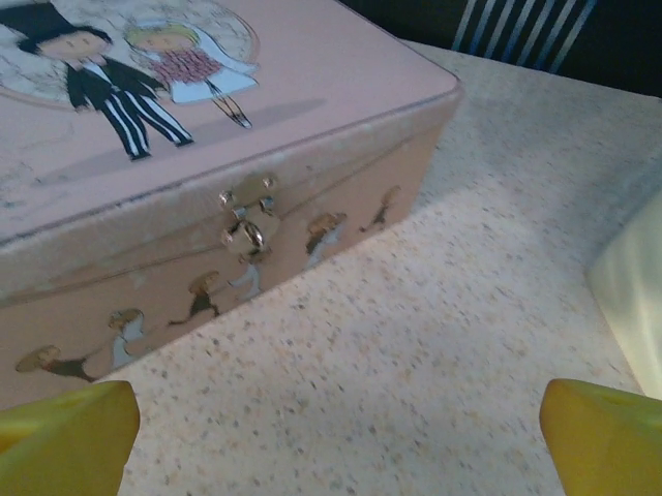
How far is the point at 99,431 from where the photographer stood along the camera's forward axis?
0.266 ft

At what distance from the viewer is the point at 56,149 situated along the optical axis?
0.12m

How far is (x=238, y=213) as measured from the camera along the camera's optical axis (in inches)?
5.52

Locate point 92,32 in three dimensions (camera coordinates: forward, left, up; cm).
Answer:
(17.0, 10.2, 9.3)

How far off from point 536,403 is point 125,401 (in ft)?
0.57

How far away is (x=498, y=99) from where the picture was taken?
1.208 feet

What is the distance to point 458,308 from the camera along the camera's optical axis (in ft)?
0.70

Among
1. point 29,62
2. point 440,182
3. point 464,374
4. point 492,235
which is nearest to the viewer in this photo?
point 29,62

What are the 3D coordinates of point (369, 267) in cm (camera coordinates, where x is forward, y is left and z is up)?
(22.2, -2.0, -0.8)

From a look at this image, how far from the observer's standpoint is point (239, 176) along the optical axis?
132 mm

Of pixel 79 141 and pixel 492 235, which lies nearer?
pixel 79 141

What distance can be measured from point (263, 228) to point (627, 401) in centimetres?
11.9

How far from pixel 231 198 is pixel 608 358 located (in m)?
0.20

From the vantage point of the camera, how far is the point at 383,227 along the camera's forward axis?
0.777 feet

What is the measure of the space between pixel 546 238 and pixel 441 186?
0.07 meters

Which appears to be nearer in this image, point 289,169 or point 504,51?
point 289,169

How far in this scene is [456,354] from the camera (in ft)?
0.64
